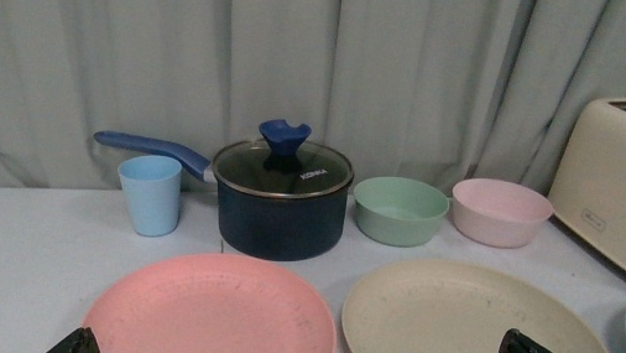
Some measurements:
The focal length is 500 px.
remaining TCP advance to the beige plate seen at (x=426, y=323)?
Estimated 0.29 meters.
Could you tell me the side and height adjustment to line the gripper up with the pink plate seen at (x=217, y=344)?
Shift it 0.03 meters left and 0.25 meters down.
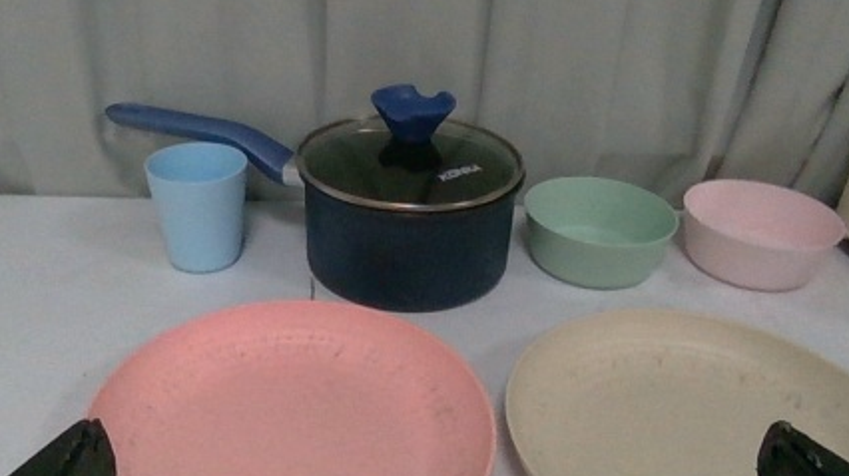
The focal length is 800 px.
remaining TCP advance to the pink plate seen at (x=303, y=447)?
Estimated 0.26 meters.
Could you tell me the side and height adjustment to line the gripper up with the pink plate seen at (x=303, y=447)?
Shift it 0.03 meters left and 0.25 meters down.
